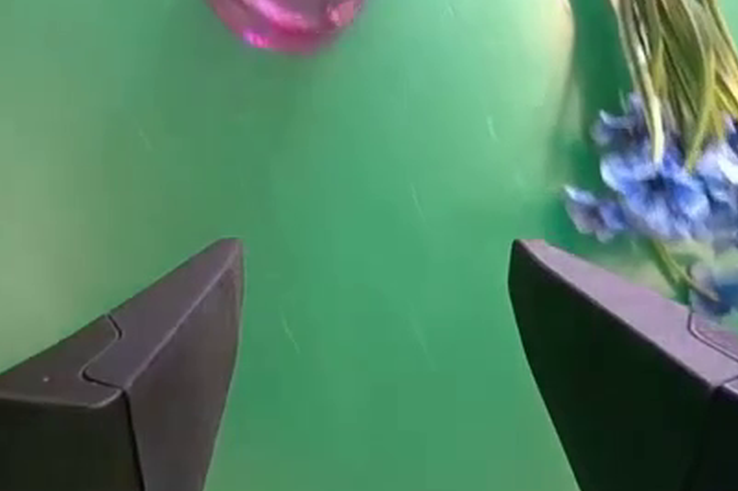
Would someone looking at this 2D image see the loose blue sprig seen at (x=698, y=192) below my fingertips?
no
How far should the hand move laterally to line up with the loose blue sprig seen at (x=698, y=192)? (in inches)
5.3 to the right
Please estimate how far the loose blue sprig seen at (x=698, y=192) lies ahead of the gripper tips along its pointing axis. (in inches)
4.9
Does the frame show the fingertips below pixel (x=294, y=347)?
no
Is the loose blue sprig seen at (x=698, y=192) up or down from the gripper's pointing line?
down
